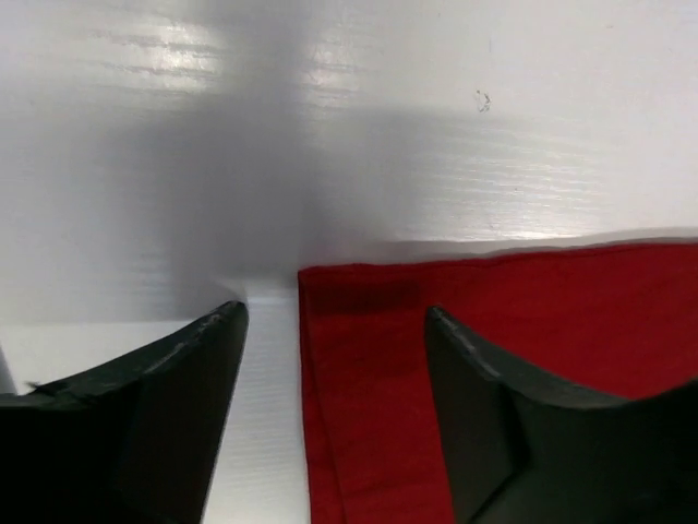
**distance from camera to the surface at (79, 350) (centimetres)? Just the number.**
14.6

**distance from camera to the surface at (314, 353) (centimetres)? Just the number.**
16.2

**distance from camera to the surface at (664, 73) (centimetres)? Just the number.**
14.0

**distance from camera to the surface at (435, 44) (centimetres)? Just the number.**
12.3

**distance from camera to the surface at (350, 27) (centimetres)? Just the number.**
11.7

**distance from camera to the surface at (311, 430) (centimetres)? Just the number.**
18.2

